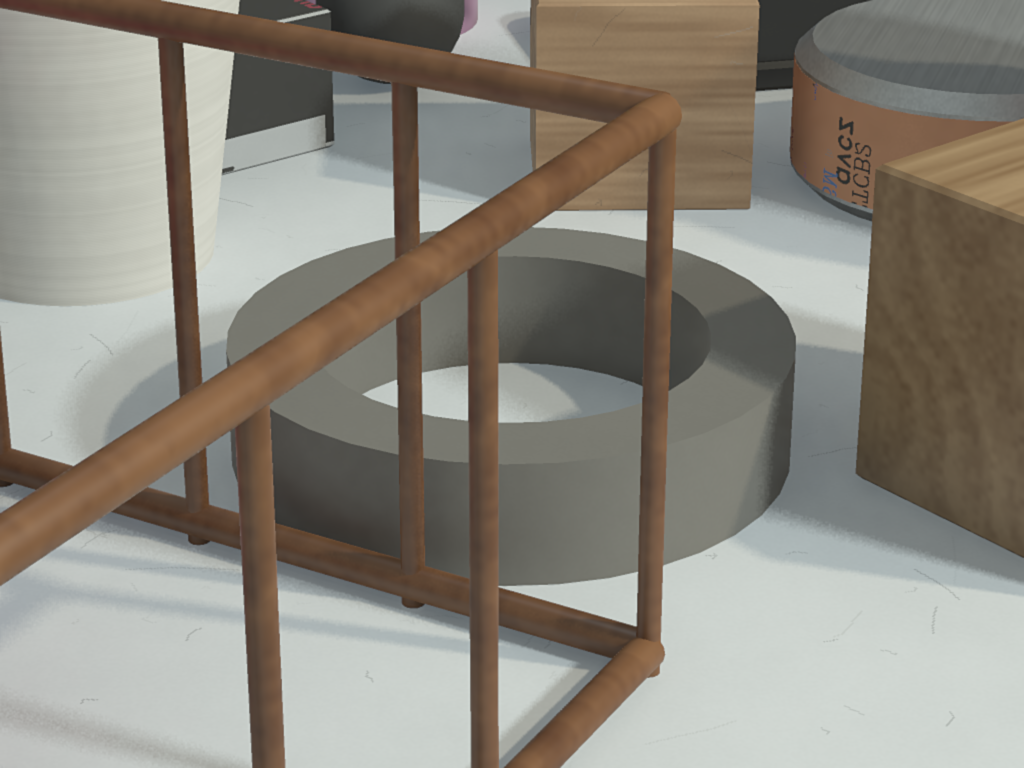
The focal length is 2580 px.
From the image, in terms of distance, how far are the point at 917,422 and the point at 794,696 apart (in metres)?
0.073

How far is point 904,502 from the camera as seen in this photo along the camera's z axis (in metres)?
0.480

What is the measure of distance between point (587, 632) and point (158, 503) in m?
0.088

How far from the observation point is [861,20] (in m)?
0.630

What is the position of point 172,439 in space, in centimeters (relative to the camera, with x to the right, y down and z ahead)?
(-3.7, 0.6, 28.3)

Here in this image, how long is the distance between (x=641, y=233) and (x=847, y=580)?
6.43 inches

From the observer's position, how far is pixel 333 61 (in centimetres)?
40.7

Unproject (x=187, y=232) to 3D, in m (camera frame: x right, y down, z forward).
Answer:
(-0.055, -0.026, 0.439)

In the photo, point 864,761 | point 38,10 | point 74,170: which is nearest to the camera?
point 864,761

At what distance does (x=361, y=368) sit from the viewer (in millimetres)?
518

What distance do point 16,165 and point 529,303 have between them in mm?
113

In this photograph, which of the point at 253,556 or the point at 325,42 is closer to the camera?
the point at 253,556

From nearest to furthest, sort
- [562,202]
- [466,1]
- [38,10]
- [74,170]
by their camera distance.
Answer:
[562,202]
[38,10]
[74,170]
[466,1]

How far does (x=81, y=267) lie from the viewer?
21.86 inches

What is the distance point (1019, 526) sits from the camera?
458mm

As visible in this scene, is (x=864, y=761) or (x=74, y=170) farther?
(x=74, y=170)

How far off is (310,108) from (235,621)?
0.748 feet

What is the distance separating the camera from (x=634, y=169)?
0.606 m

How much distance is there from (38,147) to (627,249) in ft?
0.410

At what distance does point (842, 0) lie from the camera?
28.93 inches

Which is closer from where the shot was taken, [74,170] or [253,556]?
[253,556]

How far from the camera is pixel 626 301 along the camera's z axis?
519mm

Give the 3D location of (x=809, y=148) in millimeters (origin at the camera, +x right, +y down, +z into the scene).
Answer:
(71, -56, 611)
